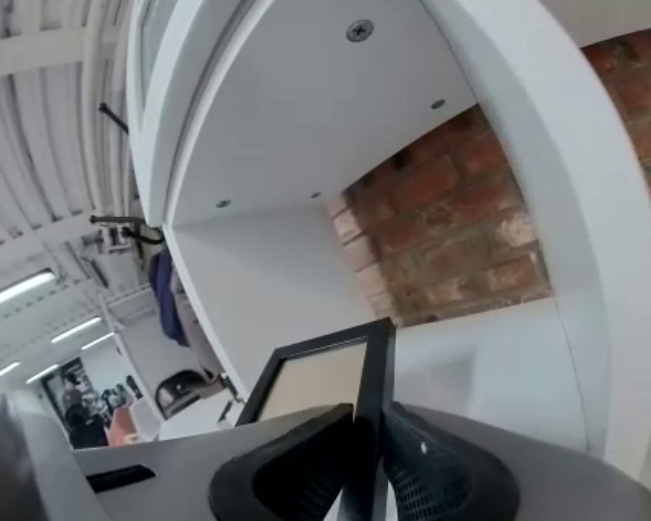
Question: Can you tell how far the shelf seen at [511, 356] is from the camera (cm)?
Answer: 14.3 centimeters

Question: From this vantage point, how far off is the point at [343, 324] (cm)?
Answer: 30.6 centimeters

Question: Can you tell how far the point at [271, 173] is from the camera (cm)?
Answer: 21.4 centimeters

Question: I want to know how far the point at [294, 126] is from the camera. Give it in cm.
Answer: 16.3 centimeters

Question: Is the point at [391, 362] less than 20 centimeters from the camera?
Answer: yes

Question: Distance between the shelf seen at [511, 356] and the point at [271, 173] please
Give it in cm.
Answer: 26.9 centimeters

